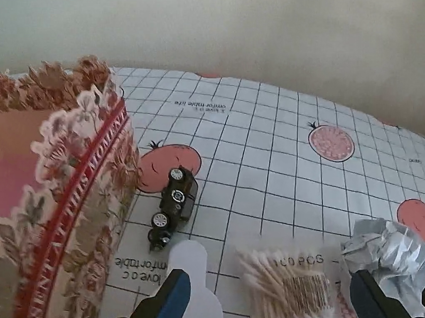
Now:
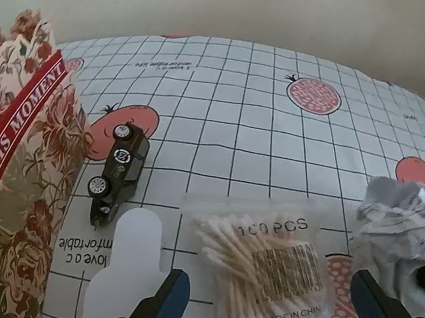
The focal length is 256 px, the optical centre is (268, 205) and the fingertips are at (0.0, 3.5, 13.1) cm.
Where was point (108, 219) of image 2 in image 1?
[164, 246]
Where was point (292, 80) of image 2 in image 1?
[313, 127]
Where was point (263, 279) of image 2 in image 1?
[290, 299]
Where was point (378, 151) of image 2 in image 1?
[383, 195]
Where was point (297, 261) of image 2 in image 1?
[314, 286]
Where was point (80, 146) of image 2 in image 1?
[134, 180]
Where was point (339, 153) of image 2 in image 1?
[350, 198]
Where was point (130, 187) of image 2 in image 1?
[184, 222]
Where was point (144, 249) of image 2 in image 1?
[192, 271]
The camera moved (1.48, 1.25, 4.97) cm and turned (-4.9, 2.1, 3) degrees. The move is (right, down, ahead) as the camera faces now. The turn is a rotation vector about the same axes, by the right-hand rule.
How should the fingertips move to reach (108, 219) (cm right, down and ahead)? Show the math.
Match in image 1: (164, 246)
Lens distortion: too large to triangulate
Estimated depth ≈ 14.6 cm
Right of the camera ≈ -10.7 cm
Down from the camera ≈ 0.9 cm
Offset = (right, down, depth) - fingertips = (-10.7, 0.9, 14.6) - (0.0, 3.5, 13.1) = (-10.7, -2.6, 1.5) cm
Between the fingers? no
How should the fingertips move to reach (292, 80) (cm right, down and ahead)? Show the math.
Match in image 1: (313, 127)
Lens distortion: too large to triangulate
Estimated depth ≈ 28.4 cm
Right of the camera ≈ 2.9 cm
Down from the camera ≈ -15.3 cm
Offset = (right, down, depth) - fingertips = (2.9, -15.3, 28.4) - (0.0, 3.5, 13.1) = (2.9, -18.8, 15.3) cm
Between the fingers? no
